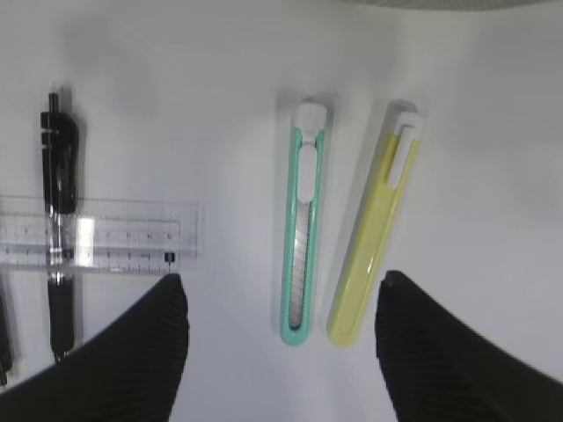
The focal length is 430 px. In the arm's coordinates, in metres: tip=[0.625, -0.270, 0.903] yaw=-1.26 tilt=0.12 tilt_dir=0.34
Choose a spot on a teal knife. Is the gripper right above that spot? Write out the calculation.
Teal knife: at (301, 224)
Going straight down, the gripper lands at: (275, 182)
Error right in the image: about 0.013 m
Error up in the image: about -0.022 m
Image right, in the arm's axes = (cos(yaw), sin(yaw)) = (cos(-1.26), sin(-1.26)) = (0.306, -0.952)
Image up, in the arm's axes = (-sin(yaw), cos(yaw)) = (0.952, 0.306)
Move = error right * image right + error up * image up = 0.013 * (0.306, -0.952) + (-0.022) * (0.952, 0.306) = (-0.017, -0.019) m
Goal = tip + move = (0.625, -0.270) + (-0.017, -0.019) = (0.608, -0.289) m
Length of the move = sqrt((-0.017)^2 + (-0.019)^2) = 0.025 m
Lined up (within 0.02 m)? 0.025 >= 0.02, so no
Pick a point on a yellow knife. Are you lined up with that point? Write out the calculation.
Yellow knife: at (374, 224)
Going straight down, the gripper lands at: (275, 182)
Error right in the image: about 0.050 m
Error up in the image: about -0.020 m
Image right, in the arm's axes = (cos(yaw), sin(yaw)) = (cos(-1.26), sin(-1.26)) = (0.306, -0.952)
Image up, in the arm's axes = (-sin(yaw), cos(yaw)) = (0.952, 0.306)
Move = error right * image right + error up * image up = 0.050 * (0.306, -0.952) + (-0.020) * (0.952, 0.306) = (-0.004, -0.054) m
Goal = tip + move = (0.625, -0.270) + (-0.004, -0.054) = (0.621, -0.324) m
Length of the move = sqrt((-0.004)^2 + (-0.054)^2) = 0.054 m
Lined up (within 0.02 m)? 0.054 >= 0.02, so no
